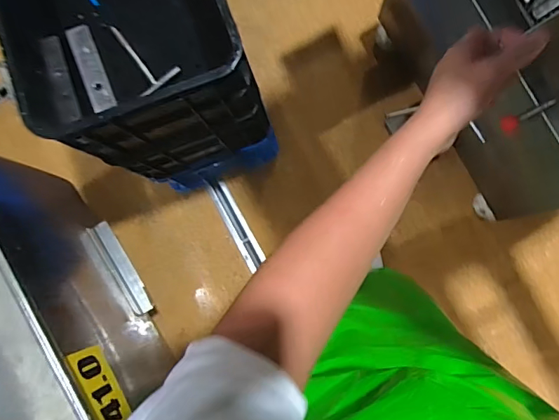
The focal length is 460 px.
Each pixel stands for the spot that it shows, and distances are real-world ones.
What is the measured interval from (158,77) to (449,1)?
0.65 m

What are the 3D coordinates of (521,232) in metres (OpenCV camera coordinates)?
(0.715, 0.065, 1.341)

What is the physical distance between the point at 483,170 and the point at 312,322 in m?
1.07

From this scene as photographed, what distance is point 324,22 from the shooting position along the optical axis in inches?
55.79

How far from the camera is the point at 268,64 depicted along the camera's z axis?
140.0 centimetres

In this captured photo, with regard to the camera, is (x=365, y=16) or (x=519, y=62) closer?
(x=519, y=62)

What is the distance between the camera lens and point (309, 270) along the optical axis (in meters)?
0.32

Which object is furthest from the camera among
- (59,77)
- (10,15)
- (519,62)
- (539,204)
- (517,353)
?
(517,353)

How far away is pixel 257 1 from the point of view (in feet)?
4.72

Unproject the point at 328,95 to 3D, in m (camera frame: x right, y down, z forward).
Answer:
(0.150, -0.348, 1.398)

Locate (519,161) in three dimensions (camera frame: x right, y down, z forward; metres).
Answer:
(0.573, -0.115, 1.083)

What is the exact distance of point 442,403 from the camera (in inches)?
13.16

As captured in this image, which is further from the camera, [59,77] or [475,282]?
[475,282]

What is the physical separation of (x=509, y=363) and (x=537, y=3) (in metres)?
1.10

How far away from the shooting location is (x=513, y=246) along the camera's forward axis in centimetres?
134.4

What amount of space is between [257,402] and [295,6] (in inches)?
55.06

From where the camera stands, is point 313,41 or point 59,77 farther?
point 313,41

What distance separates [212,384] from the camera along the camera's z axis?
0.24 meters

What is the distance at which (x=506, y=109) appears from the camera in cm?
105.7

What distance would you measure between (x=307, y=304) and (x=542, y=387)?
135.1 centimetres

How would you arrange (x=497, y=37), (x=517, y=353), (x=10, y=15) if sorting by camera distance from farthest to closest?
(x=517, y=353) > (x=10, y=15) > (x=497, y=37)

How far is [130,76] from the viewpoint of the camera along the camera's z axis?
946 mm

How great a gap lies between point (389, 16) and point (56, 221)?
40.49 inches
